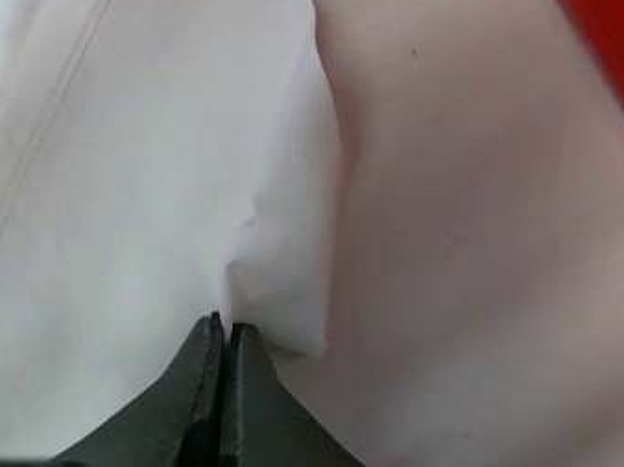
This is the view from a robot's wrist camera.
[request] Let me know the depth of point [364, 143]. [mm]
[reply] 159 millimeters
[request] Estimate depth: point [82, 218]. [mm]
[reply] 151 millimeters
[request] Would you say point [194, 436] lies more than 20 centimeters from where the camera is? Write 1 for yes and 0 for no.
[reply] 0
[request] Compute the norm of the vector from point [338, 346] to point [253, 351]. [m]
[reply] 0.040 meters
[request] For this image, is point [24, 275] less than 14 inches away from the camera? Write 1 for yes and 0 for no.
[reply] 1
